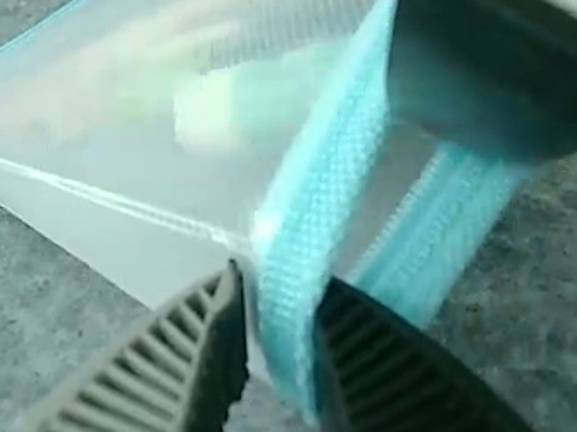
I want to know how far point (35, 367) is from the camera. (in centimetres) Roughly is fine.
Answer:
23 centimetres or so.
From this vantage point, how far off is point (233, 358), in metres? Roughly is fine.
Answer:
It's roughly 0.11 metres from the lens.
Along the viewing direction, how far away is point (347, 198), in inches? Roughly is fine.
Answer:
Close to 5 inches.
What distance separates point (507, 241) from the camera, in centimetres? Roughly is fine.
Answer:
Roughly 22 centimetres.
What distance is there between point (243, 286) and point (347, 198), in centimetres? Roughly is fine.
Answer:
I get 2 centimetres.
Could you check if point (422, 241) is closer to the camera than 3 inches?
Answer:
Nope.
